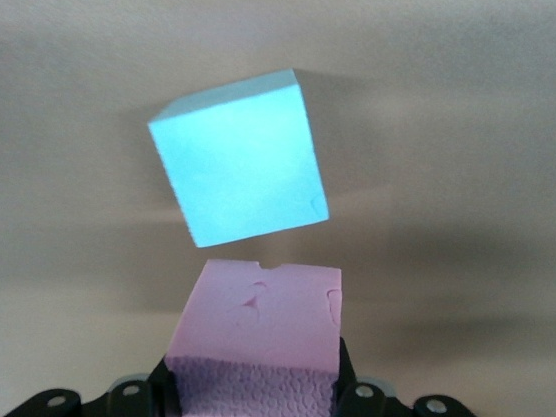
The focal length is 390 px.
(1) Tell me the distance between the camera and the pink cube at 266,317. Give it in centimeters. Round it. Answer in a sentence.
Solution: It's about 14 cm away.
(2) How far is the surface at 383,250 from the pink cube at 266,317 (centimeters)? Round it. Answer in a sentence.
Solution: My estimate is 13 cm.
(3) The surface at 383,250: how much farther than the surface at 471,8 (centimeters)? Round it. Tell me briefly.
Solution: 6 cm farther.
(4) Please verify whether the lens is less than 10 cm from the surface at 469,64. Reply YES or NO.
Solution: NO.
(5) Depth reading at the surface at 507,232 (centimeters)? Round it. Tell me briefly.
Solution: Maybe 24 cm.
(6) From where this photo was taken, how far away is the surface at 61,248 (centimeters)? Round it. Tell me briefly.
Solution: Depth: 24 cm.
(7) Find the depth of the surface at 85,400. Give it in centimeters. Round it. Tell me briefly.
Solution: Looks like 30 cm.
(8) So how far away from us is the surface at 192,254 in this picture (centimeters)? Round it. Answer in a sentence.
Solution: The surface at 192,254 sits about 25 cm away.
